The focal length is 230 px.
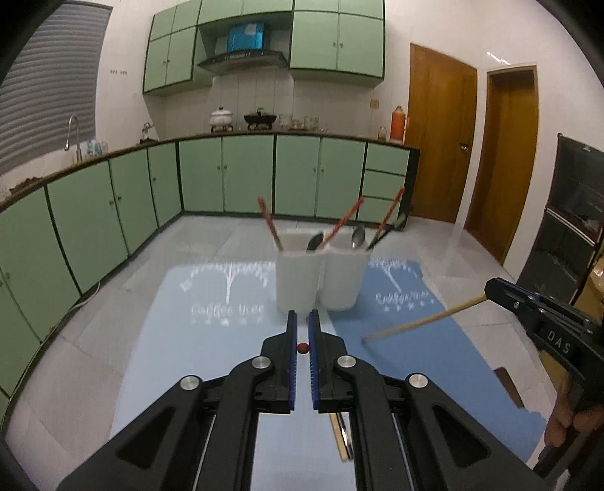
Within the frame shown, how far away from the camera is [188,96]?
6.265ft

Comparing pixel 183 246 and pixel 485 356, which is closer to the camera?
pixel 485 356

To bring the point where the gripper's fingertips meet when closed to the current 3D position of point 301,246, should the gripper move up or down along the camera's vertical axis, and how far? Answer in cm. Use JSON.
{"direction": "up", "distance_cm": 5.2}

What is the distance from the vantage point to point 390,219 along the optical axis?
1.94 meters

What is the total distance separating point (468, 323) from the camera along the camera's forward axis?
3.365ft

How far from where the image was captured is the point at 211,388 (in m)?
0.07

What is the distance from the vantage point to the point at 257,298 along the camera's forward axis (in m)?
0.41

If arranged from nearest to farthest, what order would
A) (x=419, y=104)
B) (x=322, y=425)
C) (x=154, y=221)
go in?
1. (x=322, y=425)
2. (x=154, y=221)
3. (x=419, y=104)

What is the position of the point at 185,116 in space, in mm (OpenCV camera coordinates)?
(-1331, -1594, 2035)

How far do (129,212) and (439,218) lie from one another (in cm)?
310.8

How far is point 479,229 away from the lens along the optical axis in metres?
2.19

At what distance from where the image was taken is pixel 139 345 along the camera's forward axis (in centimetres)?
28.4

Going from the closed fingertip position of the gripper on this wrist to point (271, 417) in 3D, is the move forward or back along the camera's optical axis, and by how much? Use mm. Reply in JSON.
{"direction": "forward", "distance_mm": 96}

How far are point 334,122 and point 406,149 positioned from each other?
81.7cm

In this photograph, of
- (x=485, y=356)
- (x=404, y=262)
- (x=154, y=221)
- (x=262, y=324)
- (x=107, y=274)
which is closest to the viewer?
(x=262, y=324)

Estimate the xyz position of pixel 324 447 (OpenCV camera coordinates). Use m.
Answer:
(0.025, 0.215, 0.195)

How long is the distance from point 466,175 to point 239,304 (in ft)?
9.47

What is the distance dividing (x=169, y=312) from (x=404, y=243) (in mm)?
1829

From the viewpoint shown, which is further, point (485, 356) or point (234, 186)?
point (234, 186)

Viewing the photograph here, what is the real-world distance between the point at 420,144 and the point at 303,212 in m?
1.50

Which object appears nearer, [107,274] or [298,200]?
[107,274]

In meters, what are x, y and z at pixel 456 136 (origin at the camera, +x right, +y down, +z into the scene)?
(1.722, -1.348, 1.906)

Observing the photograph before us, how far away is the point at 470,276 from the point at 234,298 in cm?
174.9

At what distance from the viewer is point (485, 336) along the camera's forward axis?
0.93 m

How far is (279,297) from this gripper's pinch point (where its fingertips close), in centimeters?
25.1

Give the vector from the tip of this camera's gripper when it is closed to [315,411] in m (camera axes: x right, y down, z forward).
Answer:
(0.017, 0.154, 0.107)

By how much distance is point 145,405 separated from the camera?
20.4 centimetres
